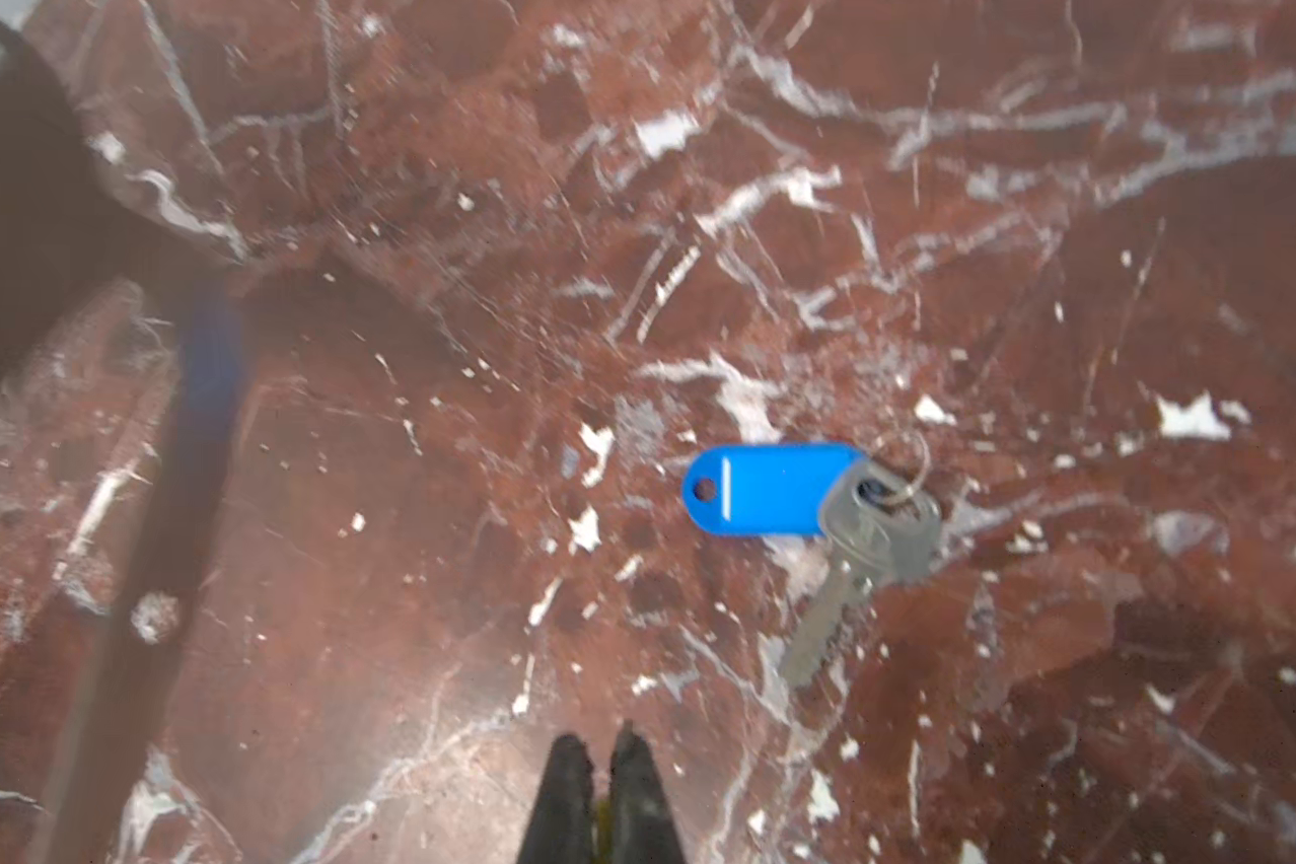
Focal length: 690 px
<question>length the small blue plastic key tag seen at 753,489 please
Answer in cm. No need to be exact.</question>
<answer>4 cm</answer>
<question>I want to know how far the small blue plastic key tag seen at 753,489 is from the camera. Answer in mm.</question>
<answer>176 mm</answer>
